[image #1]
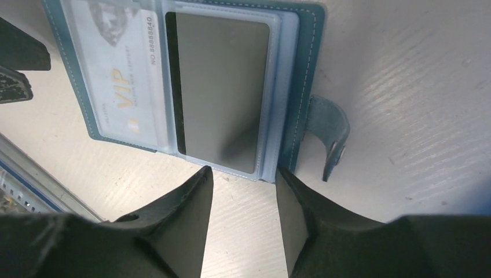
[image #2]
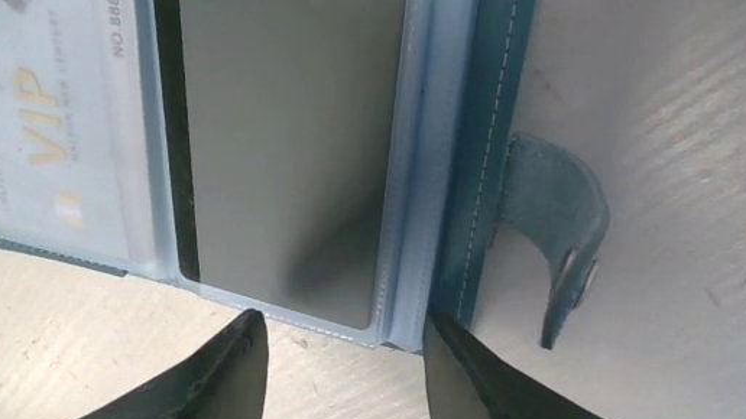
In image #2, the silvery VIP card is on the left.
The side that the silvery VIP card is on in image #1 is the left.
